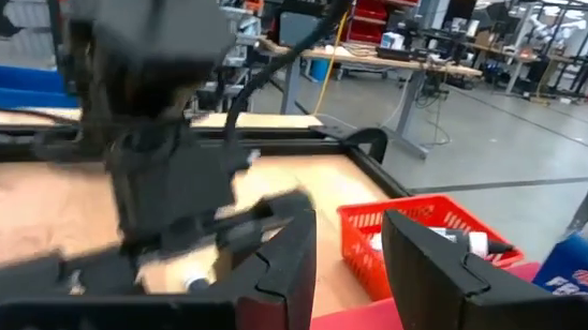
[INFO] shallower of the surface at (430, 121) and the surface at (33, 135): surface at (33, 135)
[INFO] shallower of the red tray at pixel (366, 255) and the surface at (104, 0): surface at (104, 0)
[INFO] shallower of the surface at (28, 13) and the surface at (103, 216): surface at (103, 216)
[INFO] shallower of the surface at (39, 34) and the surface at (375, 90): surface at (39, 34)
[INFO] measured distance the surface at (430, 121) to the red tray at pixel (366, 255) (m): 3.9
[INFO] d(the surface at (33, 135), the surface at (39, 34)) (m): 2.2
